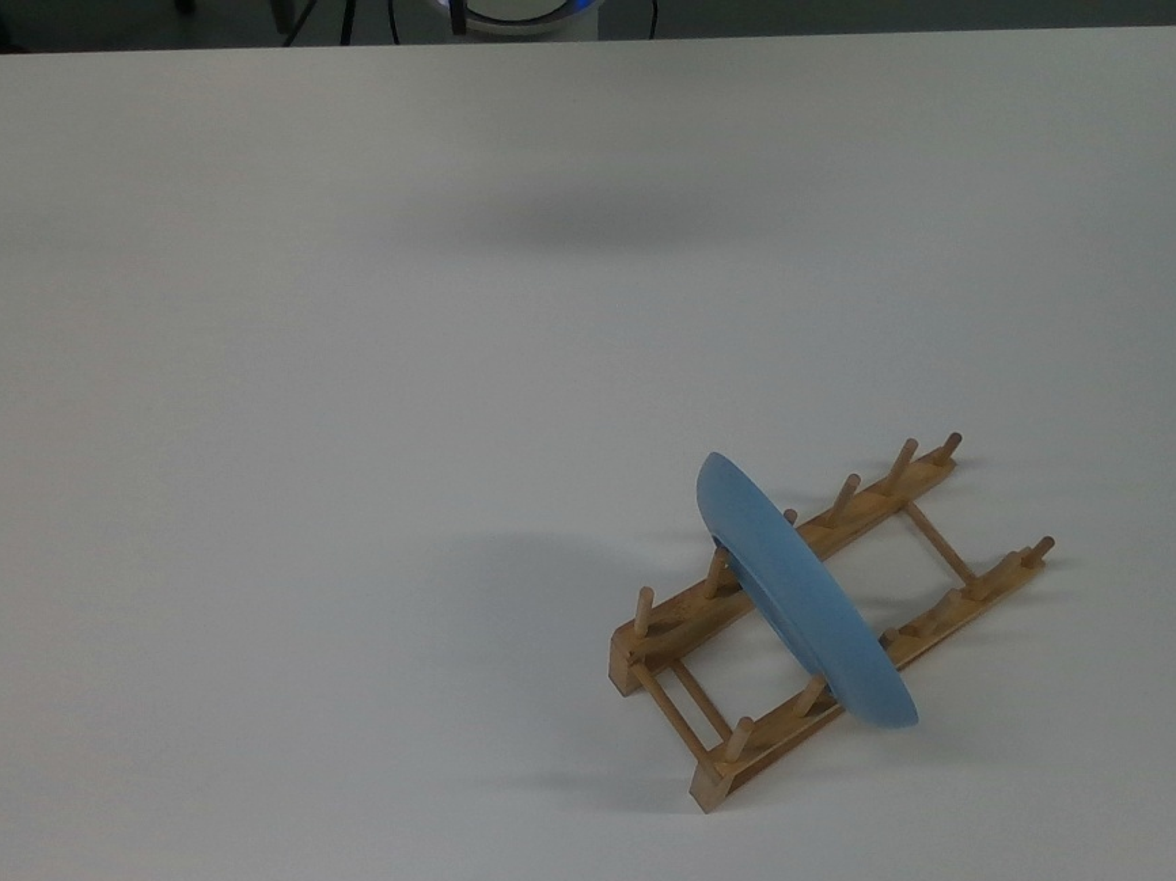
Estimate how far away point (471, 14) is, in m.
0.640
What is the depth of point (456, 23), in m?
0.639
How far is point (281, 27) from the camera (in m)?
0.640
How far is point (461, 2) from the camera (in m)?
0.629
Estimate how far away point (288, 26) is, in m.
0.642
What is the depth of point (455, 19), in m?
0.637
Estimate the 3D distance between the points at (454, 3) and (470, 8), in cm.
1.1
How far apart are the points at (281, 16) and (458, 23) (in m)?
0.092
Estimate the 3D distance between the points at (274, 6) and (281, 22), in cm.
1.0
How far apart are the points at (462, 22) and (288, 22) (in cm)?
9.2
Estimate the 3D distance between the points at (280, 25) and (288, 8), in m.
0.011
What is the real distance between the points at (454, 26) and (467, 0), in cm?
1.6
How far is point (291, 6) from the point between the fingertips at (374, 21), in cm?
4.4
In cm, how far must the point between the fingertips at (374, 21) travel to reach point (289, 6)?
4.4
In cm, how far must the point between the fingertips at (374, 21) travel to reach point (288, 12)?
4.4
